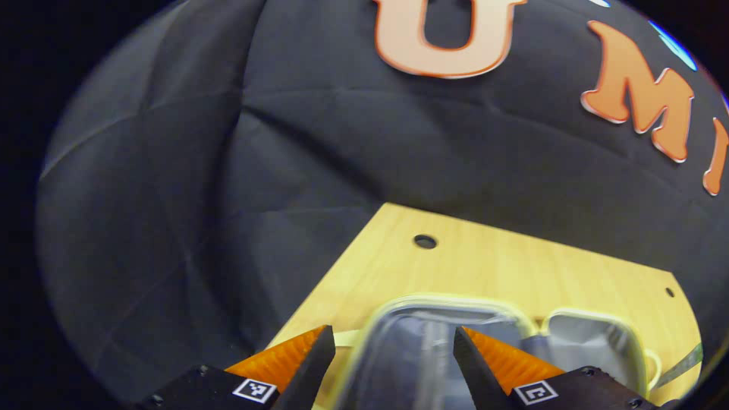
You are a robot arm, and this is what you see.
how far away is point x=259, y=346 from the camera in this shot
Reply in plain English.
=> 30.8 inches.
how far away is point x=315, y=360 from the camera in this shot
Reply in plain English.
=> Roughly 3.9 inches from the viewpoint.
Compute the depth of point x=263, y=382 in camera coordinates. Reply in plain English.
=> Estimated at 2.7 inches.
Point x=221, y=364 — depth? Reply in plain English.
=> 25.3 inches or so.
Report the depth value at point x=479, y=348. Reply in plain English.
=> The depth is 3.9 inches.
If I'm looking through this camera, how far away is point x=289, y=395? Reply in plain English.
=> 2.4 inches from the camera.
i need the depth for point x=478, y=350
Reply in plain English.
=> The depth is 3.7 inches.
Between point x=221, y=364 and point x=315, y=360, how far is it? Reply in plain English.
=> Approximately 39.4 inches.
